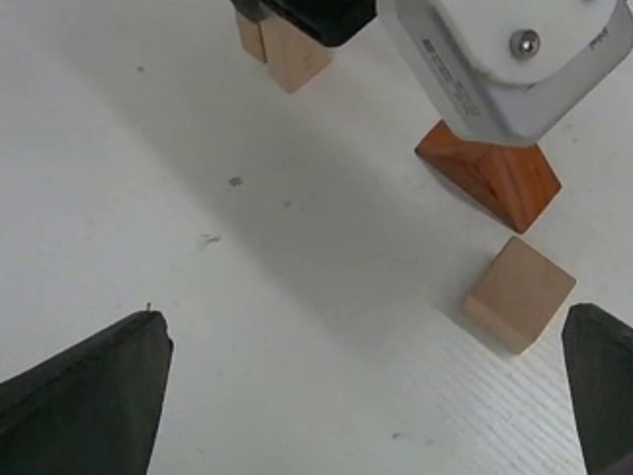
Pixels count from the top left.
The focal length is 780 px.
With respect to the gripper, is the small tan cube at x=520, y=292 located on the left or on the right?
a) left b) right
b
